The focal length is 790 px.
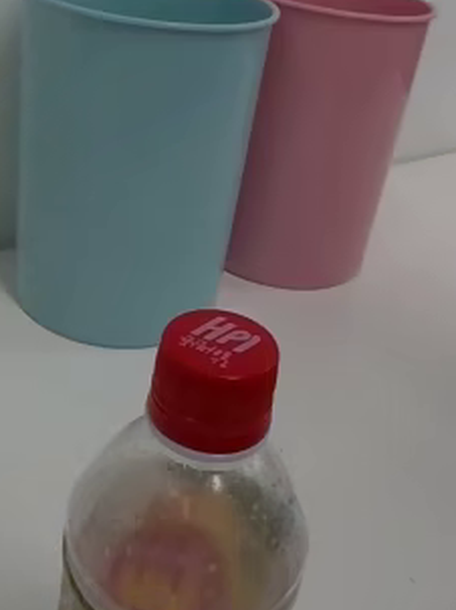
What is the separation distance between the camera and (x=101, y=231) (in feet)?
1.605

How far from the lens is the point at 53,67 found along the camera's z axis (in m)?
0.443

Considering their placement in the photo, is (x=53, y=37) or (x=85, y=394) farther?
(x=85, y=394)

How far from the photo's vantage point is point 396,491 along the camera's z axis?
46.4 centimetres

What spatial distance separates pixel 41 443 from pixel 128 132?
183mm

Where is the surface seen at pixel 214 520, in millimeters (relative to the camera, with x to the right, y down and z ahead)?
(-3, 52, 204)

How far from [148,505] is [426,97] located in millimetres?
761

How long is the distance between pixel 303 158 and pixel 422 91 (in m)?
0.350

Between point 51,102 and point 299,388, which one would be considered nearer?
point 51,102

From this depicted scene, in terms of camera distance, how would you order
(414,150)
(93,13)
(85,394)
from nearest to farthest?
(93,13) → (85,394) → (414,150)

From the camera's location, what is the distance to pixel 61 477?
1.437ft

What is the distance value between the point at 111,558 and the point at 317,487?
0.868 feet

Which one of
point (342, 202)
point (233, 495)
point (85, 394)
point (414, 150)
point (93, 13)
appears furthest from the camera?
point (414, 150)

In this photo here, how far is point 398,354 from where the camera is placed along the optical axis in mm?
584

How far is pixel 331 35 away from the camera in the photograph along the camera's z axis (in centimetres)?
52.1

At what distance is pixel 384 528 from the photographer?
0.439 metres

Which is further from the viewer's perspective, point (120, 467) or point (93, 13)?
point (93, 13)

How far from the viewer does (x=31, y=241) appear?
20.51 inches

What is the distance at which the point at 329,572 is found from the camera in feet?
1.343

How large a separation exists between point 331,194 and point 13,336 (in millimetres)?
252

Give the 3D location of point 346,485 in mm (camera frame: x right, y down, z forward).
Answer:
(65, 99, 462)

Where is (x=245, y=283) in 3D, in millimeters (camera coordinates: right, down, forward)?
(13, -18, 634)

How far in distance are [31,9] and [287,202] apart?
0.241 m
